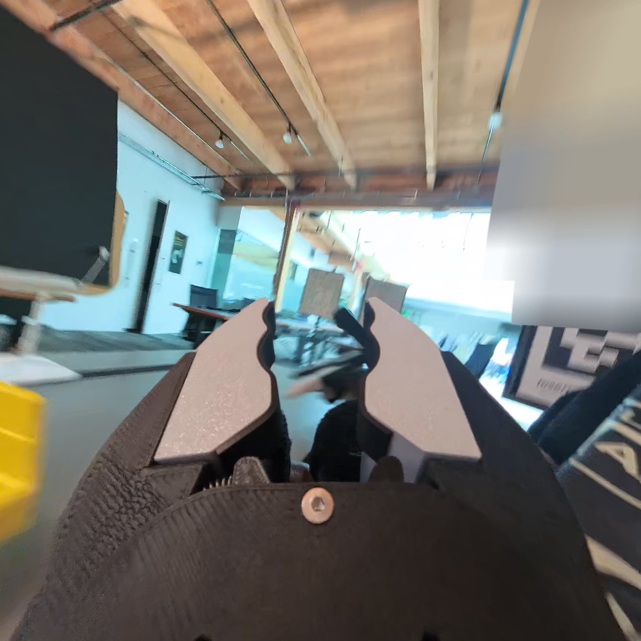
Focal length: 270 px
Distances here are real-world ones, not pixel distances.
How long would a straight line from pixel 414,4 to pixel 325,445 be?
Just about 3.26 meters.
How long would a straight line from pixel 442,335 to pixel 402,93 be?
Just about 3.67 meters.
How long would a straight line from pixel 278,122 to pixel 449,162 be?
Just about 2.49 meters.
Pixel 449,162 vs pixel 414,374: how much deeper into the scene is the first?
by 3.77 meters
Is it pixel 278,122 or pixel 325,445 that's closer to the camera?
Pixel 325,445 sits closer.
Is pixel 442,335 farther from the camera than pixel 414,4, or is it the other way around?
Pixel 442,335 is the more distant one.
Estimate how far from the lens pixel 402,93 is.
The camera is 2.90 meters from pixel 402,93.
